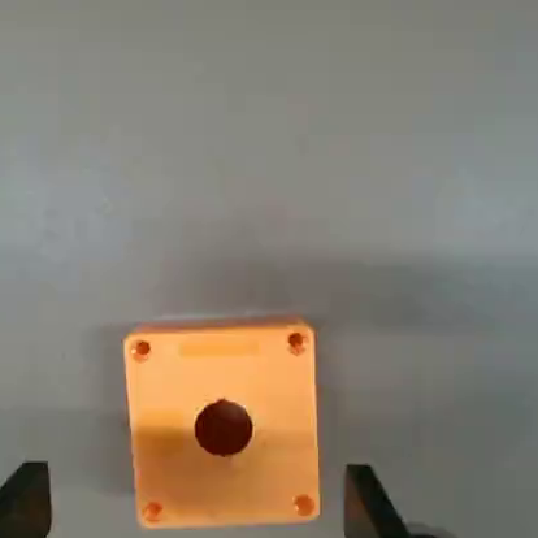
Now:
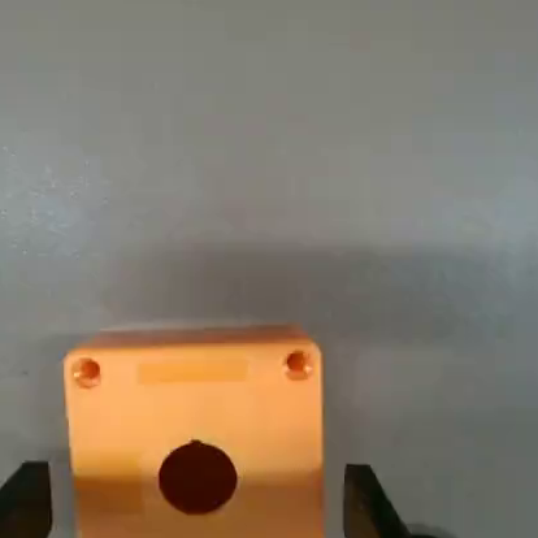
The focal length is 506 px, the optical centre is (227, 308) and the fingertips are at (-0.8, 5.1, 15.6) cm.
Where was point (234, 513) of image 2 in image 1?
[251, 454]
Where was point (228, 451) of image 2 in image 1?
[245, 406]
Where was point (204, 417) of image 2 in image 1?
[228, 381]
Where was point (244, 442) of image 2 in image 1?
[257, 399]
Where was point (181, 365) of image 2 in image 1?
[210, 343]
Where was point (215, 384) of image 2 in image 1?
[235, 356]
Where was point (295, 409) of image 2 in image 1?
[295, 375]
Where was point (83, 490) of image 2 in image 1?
[139, 439]
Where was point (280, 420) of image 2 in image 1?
[284, 383]
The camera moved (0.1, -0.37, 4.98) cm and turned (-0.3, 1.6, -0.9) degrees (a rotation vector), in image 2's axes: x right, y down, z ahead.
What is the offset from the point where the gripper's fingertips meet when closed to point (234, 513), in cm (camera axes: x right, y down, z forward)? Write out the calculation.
Match in image 1: (251, 454)
Lens distortion: small
Without the rotation = (251, 454) rotated by (0.3, -1.6, 0.9) degrees = (235, 451)
Shift in y = 451 - 513 = -62 px
Pixels from centre = 451 - 308 = 143 px
Depth = (focal length * move down - pixels from centre * move ahead) / shift = (506 * (-0.37) - 143 * 4.98) / (-62) = (-187.22 - 712.14) / (-62) = -899.36 / (-62) = 14.5 cm
Right of the camera = (x - centre x) * depth / focal length = (234 - 227) * 14.5 / 506 = 0.2 cm
Down from the camera = (y - centre y) * depth / focal length = (513 - 308) * 14.5 / 506 = 5.9 cm
From the fingertips = (right, down, depth) - fingertips = (0.2, 5.9, 14.5) - (-0.8, 5.1, 15.6) = (1.0, 0.8, -1.1) cm
Would the fingertips close on that exact spot? yes
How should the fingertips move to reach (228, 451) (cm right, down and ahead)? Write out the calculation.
Match in image 1: (245, 406)
Lens distortion: small
Without the rotation = (245, 406) rotated by (0.3, -1.6, 0.9) degrees = (229, 403)
Shift in y = 403 - 451 = -48 px
Pixels from centre = 403 - 308 = 95 px
Depth = (focal length * move down - pixels from centre * move ahead) / shift = (506 * (-0.37) - 95 * 4.98) / (-48) = (-187.22 - 473.1) / (-48) = -660.32 / (-48) = 13.8 cm
Right of the camera = (x - centre x) * depth / focal length = (228 - 227) * 13.8 / 506 = 0.0 cm
Down from the camera = (y - centre y) * depth / focal length = (451 - 308) * 13.8 / 506 = 3.9 cm
From the fingertips = (right, down, depth) - fingertips = (0.0, 3.9, 13.8) - (-0.8, 5.1, 15.6) = (0.8, -1.2, -1.8) cm
Would the fingertips close on that exact spot? maybe
